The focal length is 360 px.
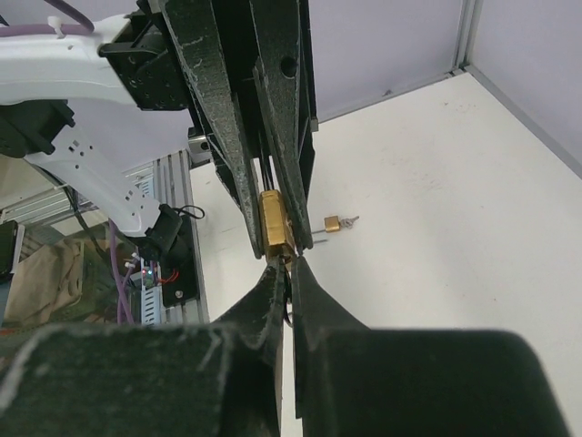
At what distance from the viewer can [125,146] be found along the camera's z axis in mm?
835

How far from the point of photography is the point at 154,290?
2.224ft

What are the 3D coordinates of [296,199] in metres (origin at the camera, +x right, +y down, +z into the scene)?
(0.002, -0.009, 0.156)

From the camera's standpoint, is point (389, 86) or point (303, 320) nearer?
point (303, 320)

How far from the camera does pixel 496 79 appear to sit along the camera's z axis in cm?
79.2

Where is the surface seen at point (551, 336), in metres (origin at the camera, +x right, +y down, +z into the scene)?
(0.367, 0.163, 0.496)

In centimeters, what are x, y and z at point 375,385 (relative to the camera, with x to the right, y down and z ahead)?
(0.7, 1.5, 3.1)

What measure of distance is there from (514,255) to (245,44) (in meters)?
0.57

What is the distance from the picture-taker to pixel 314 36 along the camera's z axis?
0.75 meters

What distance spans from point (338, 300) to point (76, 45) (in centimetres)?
48.2

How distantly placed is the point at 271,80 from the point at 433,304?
0.50 metres

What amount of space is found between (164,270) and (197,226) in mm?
116

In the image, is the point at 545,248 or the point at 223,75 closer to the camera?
the point at 223,75

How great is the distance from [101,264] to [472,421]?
116.7cm

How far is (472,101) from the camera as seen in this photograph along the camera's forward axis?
776 mm

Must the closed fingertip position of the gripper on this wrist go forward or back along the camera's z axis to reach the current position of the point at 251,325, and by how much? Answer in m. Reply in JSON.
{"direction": "back", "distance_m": 0.073}

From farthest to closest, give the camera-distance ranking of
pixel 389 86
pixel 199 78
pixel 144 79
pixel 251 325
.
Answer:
pixel 389 86 → pixel 144 79 → pixel 199 78 → pixel 251 325

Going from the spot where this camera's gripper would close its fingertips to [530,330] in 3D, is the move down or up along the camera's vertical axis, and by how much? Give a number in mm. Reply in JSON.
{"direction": "down", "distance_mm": 140}

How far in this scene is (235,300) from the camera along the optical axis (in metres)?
0.63

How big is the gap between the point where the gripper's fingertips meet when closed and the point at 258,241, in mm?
17

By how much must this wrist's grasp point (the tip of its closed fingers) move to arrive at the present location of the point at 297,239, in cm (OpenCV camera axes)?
(0.4, -0.9, 1.0)

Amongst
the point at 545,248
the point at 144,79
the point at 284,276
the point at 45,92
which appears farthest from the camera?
the point at 545,248

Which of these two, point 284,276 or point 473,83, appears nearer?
point 284,276

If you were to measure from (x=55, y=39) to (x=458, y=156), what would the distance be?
26.34 inches

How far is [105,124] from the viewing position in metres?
0.78

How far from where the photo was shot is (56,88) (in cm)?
32.8

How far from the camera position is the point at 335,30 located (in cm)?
75.2
